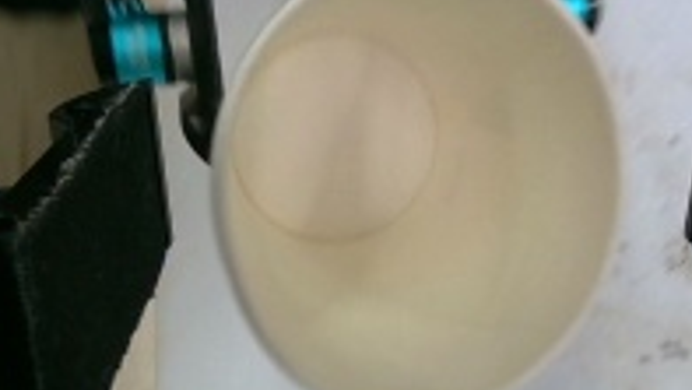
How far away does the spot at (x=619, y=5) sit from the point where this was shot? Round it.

It's about 28 centimeters away.

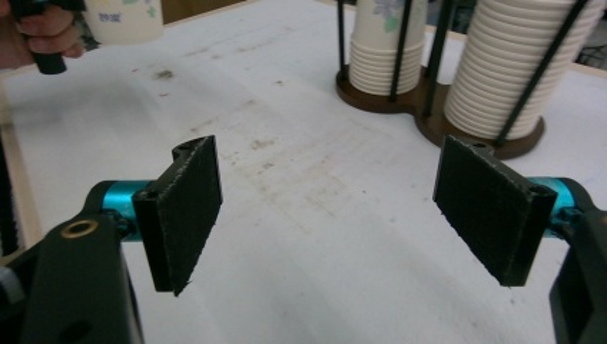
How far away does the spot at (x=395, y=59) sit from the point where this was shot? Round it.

It's about 28 centimeters away.

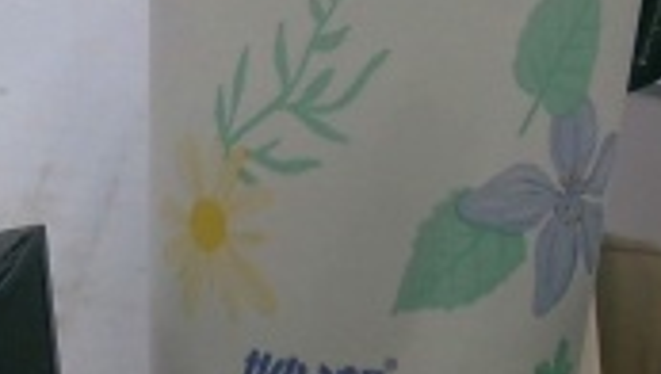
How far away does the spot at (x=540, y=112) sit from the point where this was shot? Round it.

It's about 9 centimeters away.

